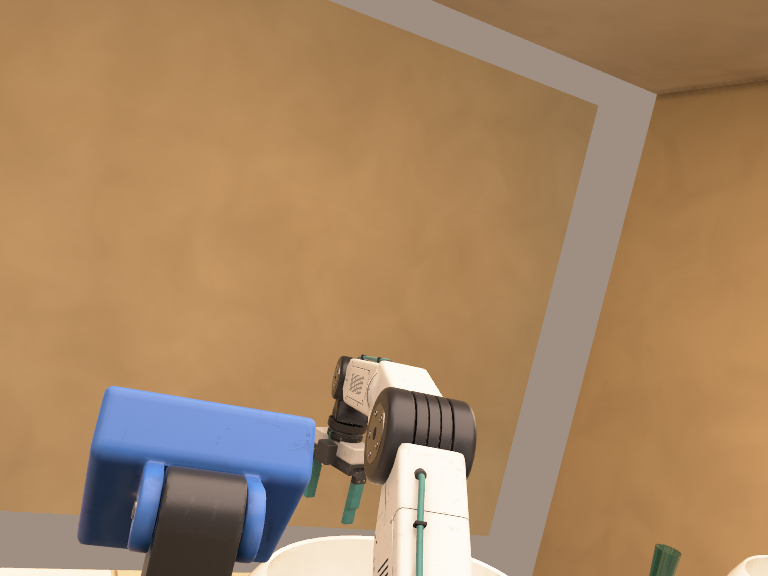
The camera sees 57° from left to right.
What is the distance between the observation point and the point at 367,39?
3.477m

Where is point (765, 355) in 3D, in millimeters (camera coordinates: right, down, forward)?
(1503, 266, 2799)

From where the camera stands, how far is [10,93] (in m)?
2.910

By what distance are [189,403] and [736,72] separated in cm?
328.3

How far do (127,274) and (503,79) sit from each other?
2171mm

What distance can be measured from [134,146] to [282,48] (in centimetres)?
82.0

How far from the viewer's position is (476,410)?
4.061 metres

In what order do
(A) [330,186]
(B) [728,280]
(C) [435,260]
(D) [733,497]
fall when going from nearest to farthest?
(D) [733,497] → (B) [728,280] → (A) [330,186] → (C) [435,260]

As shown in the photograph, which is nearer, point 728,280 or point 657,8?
point 657,8

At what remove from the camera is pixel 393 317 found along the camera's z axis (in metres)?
3.761

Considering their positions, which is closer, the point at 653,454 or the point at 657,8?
the point at 657,8

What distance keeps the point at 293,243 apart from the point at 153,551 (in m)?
3.236

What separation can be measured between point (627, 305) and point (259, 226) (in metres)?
1.843

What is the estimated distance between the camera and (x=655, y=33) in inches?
110.96

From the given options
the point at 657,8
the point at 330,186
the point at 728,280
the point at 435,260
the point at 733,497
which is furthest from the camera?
the point at 435,260

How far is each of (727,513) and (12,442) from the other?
301.0 cm

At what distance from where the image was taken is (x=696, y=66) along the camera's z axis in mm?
3074

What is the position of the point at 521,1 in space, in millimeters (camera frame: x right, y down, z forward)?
(546, -1138, 2821)

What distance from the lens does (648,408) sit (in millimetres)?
3271

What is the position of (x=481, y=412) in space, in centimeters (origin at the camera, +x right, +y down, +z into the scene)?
(55.9, 71.4, 407.6)

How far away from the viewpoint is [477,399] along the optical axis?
405.2cm

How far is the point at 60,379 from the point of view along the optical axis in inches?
124.04

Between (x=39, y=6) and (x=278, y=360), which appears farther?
(x=278, y=360)
